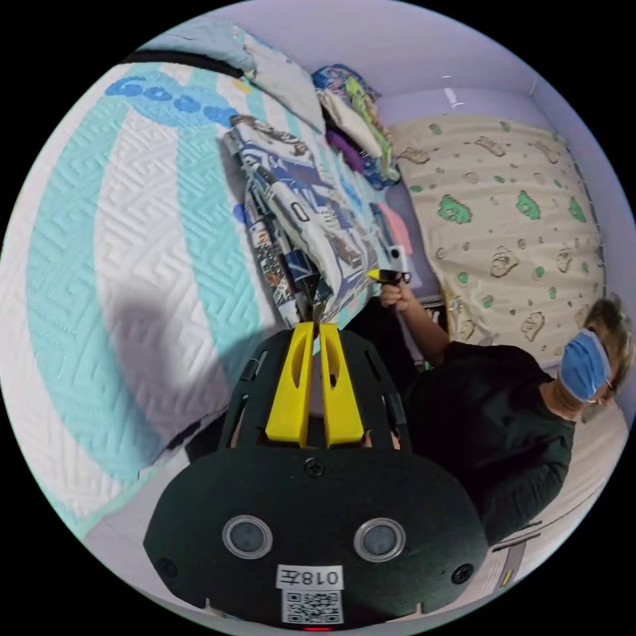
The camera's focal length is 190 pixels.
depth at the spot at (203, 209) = 0.151m
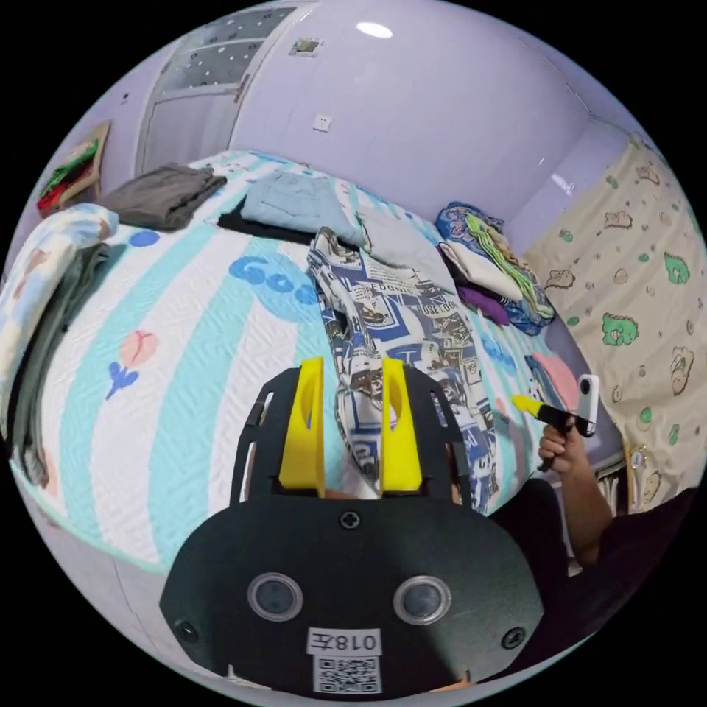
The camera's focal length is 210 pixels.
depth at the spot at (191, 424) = 0.188m
